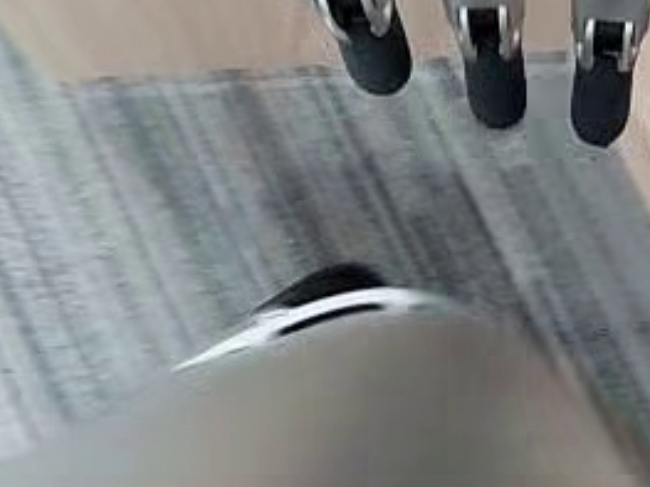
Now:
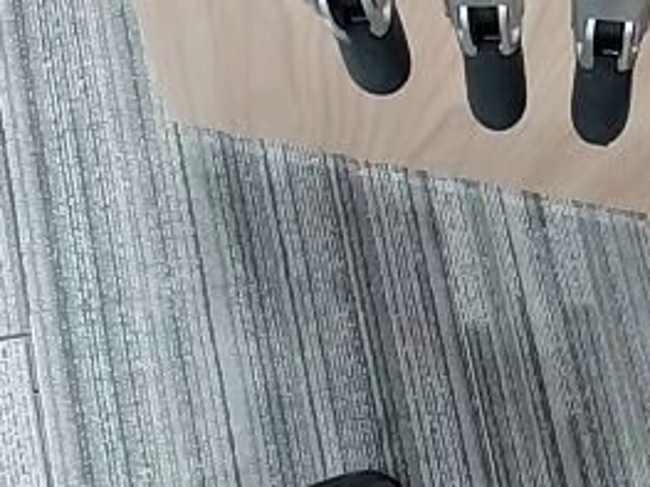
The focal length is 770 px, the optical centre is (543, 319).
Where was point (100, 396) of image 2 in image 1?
[68, 363]
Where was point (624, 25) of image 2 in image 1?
on the gripper
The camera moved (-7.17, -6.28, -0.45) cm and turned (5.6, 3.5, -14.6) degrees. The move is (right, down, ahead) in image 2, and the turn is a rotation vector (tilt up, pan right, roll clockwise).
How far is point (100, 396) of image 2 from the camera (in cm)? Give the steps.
Same point in image 1: (68, 363)
Lens distortion: small
Without the rotation = (68, 363) rotated by (-5.6, -3.5, 14.6) degrees = (-6, 308)
Shift in x = -6 - 100 = -106 px
Pixels from centre = -6 - 543 = -549 px
Depth = (focal length * move right - pixels from centre * move ahead) / shift = (770 * (-7.17) - (-549) * (-0.45)) / (-106) = (-5520.9 - 247.05) / (-106) = -5767.95 / (-106) = 54.4 cm
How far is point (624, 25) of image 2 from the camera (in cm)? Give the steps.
Same point in image 1: it moves with the camera, so can't triangulate
Estimated depth ≈ 15.8 cm
